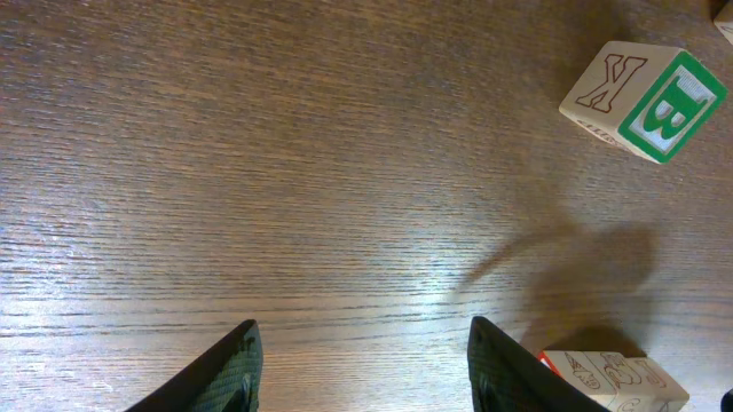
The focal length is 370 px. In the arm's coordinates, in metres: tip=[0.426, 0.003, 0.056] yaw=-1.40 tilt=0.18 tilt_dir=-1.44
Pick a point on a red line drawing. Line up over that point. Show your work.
Red line drawing: at (591, 101)
Going straight down, the gripper lands at: (336, 218)
Error right in the image ≈ 0.092 m
Error up in the image ≈ 0.048 m
Image right, in the arm's axes = (cos(yaw), sin(yaw)) = (cos(-1.40), sin(-1.40)) = (0.170, -0.985)
Image up, in the arm's axes = (-sin(yaw), cos(yaw)) = (0.985, 0.170)
Move = error right · image right + error up · image up = 0.092 · (0.170, -0.985) + 0.048 · (0.985, 0.170) = (0.063, -0.082) m
New position = tip + move = (0.426, 0.003) + (0.063, -0.082) = (0.489, -0.079) m
Length of the move = √(0.063² + (-0.082)²) = 0.103 m
Lined up to begin with (within 0.02 m)? 0.103 ≥ 0.02, so no
